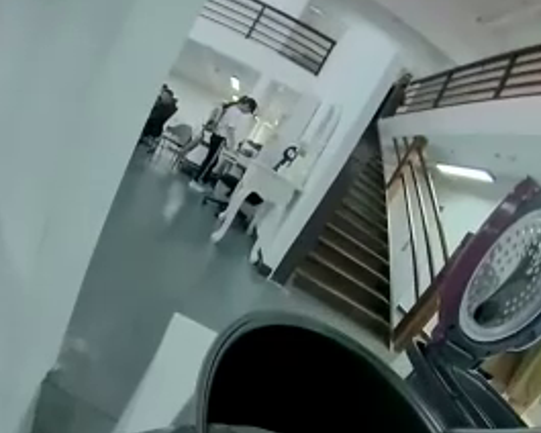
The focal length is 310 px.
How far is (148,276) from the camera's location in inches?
63.95

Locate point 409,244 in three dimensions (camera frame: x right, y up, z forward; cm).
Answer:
(157.4, -27.1, 348.5)

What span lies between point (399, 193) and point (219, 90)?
11.192ft

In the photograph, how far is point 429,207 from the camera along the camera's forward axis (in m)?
3.534

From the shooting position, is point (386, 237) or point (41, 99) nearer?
point (41, 99)

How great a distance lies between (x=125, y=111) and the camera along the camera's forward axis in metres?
0.463

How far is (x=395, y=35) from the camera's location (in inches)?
220.83

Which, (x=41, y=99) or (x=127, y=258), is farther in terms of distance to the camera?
(x=127, y=258)

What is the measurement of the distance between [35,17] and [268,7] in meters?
5.969

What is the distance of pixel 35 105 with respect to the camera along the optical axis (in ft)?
1.057

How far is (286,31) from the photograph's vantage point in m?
5.455

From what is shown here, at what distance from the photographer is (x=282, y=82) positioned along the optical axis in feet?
18.158

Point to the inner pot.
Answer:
(321,387)

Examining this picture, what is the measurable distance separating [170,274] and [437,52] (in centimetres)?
649.9

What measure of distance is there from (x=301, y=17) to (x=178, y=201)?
4.379 m

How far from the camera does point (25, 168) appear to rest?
0.334 m

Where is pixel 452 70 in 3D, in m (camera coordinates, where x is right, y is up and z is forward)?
(2.898, 2.344, 4.658)

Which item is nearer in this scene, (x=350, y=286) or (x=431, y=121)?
(x=350, y=286)
